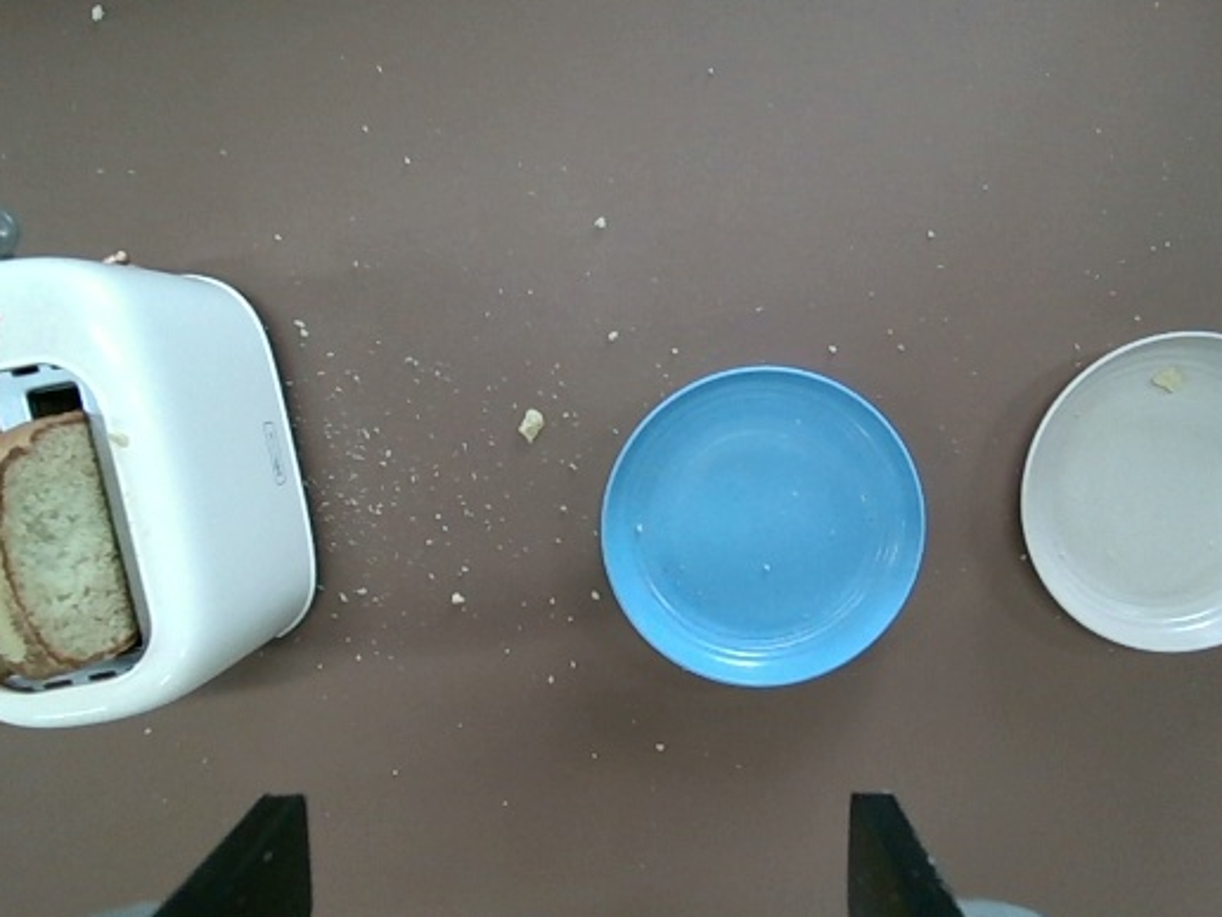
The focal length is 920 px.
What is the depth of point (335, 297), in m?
0.569
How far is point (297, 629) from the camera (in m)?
0.592
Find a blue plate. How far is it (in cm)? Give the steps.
Position in the image: (761, 515)
Opposite edges: (602, 527), (924, 527)
Apparent size = 924 - 602 = 322 px
True size: about 19.7 cm
Distance = focal length * true size / apparent size = 920 * 19.7 / 322 = 56.3 cm
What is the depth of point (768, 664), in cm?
57.7
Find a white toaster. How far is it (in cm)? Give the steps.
Position in the image: (3, 344)
Opposite edges: (32, 260), (177, 696)
Apparent size = sqrt((177 - 32)^2 + (696 - 260)^2) = 459 px
True size: about 21.3 cm
Distance = focal length * true size / apparent size = 920 * 21.3 / 459 = 42.7 cm
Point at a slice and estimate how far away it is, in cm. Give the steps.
Position in the image: (29, 517)
Opposite edges: (7, 431), (65, 669)
Apparent size = sqrt((65 - 7)^2 + (669 - 431)^2) = 245 px
True size: about 10.1 cm
Distance = focal length * true size / apparent size = 920 * 10.1 / 245 = 37.9 cm
